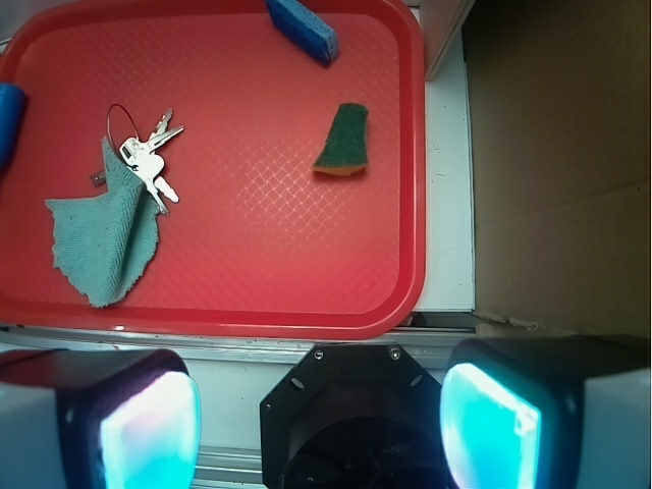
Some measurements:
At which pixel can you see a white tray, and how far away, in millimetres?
No white tray in view, so I can't say.

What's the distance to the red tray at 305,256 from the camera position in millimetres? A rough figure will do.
279 mm

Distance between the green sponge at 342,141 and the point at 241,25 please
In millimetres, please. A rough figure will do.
152 mm

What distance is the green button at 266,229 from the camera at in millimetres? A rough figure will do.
No green button in view, so I can't say.

